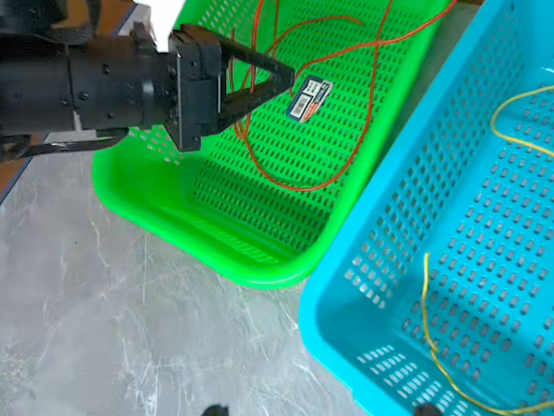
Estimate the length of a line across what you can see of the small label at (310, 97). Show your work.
Physical size ≈ 5.4 cm
Endpoints: (297, 121), (321, 79)
Apparent size = √((321 − 297)² + (121 − 79)²) = 48 px
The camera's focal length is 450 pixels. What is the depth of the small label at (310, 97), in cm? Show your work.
Depth = focal length × physical size / apparent size = 450 × 5.4 / 48 = 50.6 cm
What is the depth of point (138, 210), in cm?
38.4
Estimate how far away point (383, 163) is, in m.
0.329
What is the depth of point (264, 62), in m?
0.333
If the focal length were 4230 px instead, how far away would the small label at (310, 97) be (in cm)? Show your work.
Depth = focal length × physical size / apparent size = 4230 × 5.4 / 48 = 475.9 cm
